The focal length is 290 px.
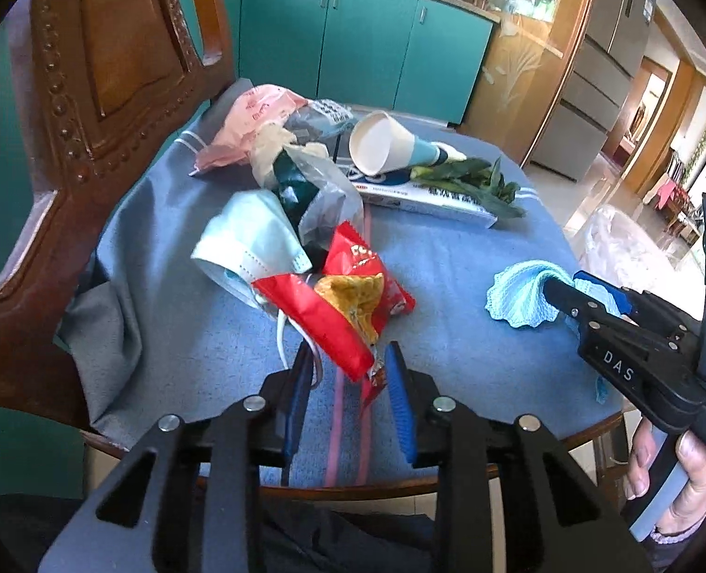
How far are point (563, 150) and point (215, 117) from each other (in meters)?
1.998

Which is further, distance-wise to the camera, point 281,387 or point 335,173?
point 335,173

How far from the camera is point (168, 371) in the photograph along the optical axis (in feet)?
0.437

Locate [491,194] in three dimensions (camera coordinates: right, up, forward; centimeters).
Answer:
(11.3, 7.4, 20.4)

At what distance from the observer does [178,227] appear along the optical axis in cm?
19.6

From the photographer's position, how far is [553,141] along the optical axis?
1289 millimetres

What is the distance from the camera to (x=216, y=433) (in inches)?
2.40

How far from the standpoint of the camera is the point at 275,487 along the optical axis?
10.9cm

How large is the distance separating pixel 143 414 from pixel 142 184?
206 millimetres

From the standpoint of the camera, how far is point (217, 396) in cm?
13.1

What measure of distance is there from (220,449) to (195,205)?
217 millimetres

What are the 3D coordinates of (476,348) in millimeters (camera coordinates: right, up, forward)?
(80, -40, 171)

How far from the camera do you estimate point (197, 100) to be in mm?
202

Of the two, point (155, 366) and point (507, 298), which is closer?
point (155, 366)

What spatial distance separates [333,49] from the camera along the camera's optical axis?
1.058 meters

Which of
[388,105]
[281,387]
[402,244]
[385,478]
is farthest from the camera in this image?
[388,105]

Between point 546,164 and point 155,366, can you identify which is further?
point 546,164

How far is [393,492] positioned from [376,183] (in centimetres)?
21.9

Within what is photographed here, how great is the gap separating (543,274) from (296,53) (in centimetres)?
151.4

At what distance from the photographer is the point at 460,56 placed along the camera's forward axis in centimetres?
107.2

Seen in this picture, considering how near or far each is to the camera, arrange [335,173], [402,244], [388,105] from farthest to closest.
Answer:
[388,105], [402,244], [335,173]

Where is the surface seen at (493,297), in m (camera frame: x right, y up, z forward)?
(0.097, -0.008, 0.182)

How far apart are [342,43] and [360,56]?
123mm
